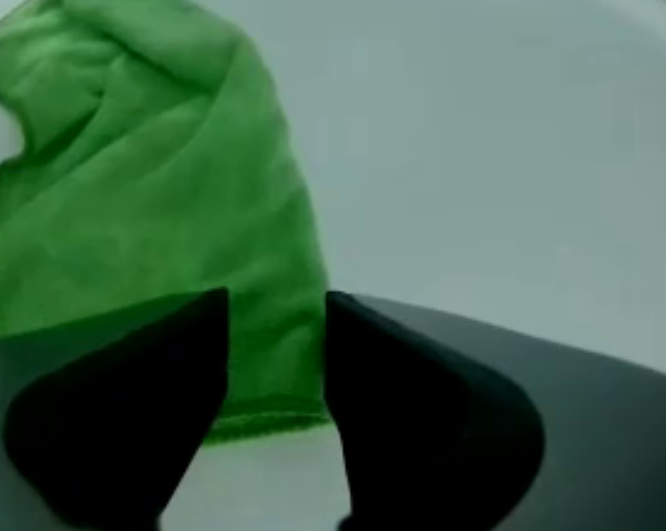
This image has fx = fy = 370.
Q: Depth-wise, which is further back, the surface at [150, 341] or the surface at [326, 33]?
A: the surface at [326, 33]
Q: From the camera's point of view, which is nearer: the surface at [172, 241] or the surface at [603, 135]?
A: the surface at [172, 241]
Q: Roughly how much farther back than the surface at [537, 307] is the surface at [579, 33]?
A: approx. 1.8 inches
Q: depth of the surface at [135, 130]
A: approx. 5.2 inches
